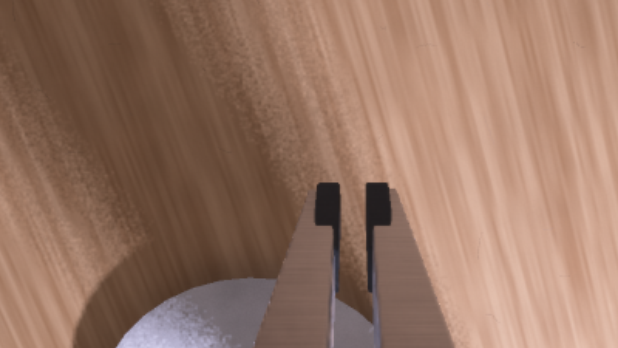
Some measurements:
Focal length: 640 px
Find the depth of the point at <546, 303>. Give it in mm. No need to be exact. It's 313 mm away.
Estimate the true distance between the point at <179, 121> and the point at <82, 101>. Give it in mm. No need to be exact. Close to 44 mm.
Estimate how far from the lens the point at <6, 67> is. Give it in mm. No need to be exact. Depth: 295 mm.
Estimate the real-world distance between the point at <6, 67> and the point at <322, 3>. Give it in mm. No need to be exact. Approximately 144 mm.
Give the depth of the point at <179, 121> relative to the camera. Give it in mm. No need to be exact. I'd say 298 mm.
